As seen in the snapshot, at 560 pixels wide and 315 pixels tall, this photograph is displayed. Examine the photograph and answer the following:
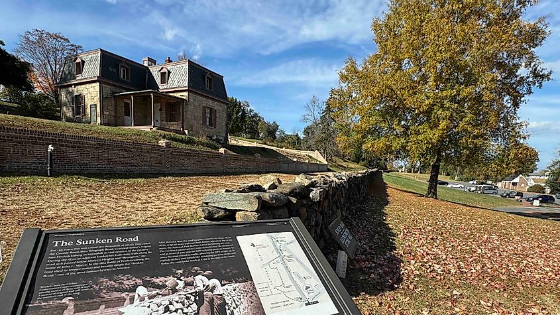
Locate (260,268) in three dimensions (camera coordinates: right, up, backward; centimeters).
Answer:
(-15, -82, -212)

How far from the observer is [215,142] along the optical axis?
72.3ft

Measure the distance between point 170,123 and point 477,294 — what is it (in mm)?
21721

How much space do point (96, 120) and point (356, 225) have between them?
65.6ft

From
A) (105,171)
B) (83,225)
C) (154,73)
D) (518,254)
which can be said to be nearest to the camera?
(83,225)

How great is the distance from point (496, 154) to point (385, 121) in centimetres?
481

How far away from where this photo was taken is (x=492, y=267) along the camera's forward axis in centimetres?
555

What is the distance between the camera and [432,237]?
698 centimetres

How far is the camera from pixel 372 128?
13.7 meters

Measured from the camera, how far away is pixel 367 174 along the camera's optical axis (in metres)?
15.5

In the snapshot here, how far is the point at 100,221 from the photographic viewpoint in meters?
4.39

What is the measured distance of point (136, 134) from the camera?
50.1 ft

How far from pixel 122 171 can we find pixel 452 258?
983 cm

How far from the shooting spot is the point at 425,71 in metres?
12.2

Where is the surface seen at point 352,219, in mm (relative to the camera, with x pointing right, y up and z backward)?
(1978, -1673, -7793)

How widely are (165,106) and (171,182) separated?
14776 millimetres

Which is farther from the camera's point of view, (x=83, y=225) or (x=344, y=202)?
(x=344, y=202)

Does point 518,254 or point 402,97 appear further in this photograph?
point 402,97

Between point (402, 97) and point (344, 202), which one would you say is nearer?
point (344, 202)

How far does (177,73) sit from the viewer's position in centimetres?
2225

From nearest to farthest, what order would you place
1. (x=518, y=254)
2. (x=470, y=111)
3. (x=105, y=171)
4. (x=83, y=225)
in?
(x=83, y=225) < (x=518, y=254) < (x=105, y=171) < (x=470, y=111)

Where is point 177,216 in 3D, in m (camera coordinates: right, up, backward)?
(-1.66, -0.96, -4.68)

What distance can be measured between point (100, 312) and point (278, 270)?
113 cm
